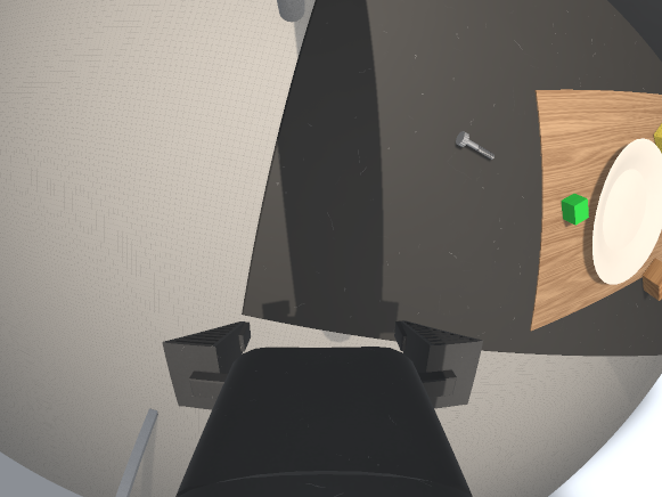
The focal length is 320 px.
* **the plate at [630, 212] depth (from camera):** 321 mm.
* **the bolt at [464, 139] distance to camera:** 263 mm.
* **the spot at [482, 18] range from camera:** 231 mm.
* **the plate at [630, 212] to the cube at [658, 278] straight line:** 163 mm.
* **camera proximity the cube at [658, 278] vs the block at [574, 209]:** The block.
